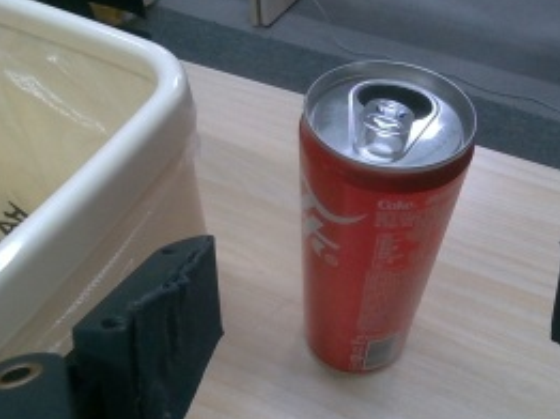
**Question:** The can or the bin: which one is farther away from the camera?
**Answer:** bin

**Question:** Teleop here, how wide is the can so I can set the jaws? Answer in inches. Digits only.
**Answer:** 2.0

